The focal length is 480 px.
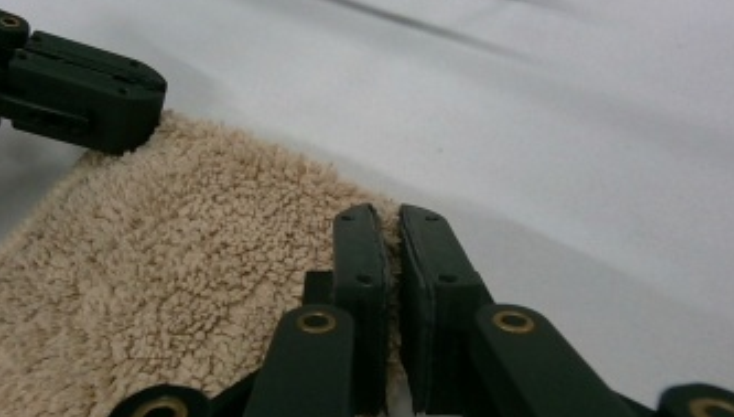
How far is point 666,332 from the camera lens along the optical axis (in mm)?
99

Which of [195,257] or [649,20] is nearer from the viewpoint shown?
[195,257]

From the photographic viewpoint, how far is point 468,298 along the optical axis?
2.92 inches

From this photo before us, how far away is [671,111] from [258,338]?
11.3cm

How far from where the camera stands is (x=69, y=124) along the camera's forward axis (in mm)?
138

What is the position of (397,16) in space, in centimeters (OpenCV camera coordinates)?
(1.0, -6.6, 16.7)

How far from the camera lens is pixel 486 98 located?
0.140 metres

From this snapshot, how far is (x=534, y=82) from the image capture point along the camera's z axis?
13.8cm

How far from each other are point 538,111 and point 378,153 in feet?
0.149

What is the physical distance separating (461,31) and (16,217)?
169 millimetres

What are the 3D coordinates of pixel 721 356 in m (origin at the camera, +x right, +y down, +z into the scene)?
(0.069, 0.029, 0.095)

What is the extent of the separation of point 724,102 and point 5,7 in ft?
1.073

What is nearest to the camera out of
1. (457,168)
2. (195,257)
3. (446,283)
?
(446,283)

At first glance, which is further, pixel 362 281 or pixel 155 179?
pixel 155 179

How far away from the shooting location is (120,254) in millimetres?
115

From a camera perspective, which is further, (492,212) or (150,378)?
(492,212)

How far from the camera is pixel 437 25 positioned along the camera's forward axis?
0.523 ft

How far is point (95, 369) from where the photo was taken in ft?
0.303

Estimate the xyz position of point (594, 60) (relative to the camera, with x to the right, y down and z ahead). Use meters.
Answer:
(0.063, -0.041, 0.136)

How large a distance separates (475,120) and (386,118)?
0.086ft

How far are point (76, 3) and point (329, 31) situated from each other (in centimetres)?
15.2

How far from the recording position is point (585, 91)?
132 mm

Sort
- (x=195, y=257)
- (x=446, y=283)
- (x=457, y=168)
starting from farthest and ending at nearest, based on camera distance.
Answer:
(x=457, y=168) → (x=195, y=257) → (x=446, y=283)
